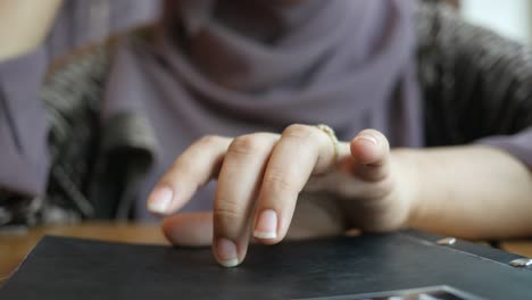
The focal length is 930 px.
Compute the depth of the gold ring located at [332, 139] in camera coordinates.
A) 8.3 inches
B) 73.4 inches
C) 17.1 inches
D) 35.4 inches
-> C) 17.1 inches
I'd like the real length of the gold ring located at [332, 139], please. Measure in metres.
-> 0.018 metres
